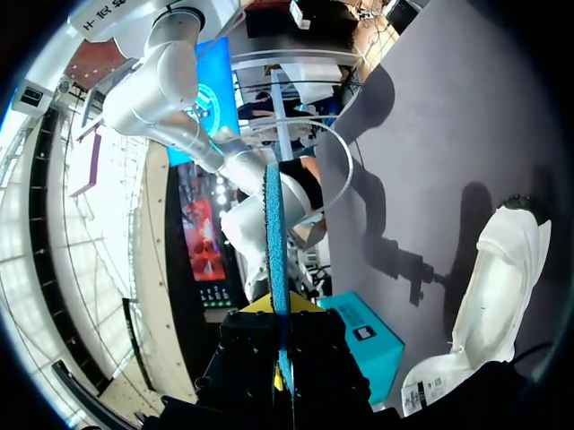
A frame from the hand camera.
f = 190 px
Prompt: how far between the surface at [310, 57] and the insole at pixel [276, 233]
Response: 1.90 m

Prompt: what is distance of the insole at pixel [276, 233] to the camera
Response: 0.08 m

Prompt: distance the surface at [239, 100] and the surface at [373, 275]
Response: 3.81 m

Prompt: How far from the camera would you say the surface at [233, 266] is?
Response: 5.97 m

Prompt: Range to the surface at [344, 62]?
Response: 1.31 m

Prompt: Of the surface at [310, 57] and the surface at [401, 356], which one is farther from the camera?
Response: the surface at [310, 57]

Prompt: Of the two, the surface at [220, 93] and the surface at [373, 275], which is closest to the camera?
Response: the surface at [373, 275]

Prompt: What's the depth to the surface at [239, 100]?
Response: 3.14 m

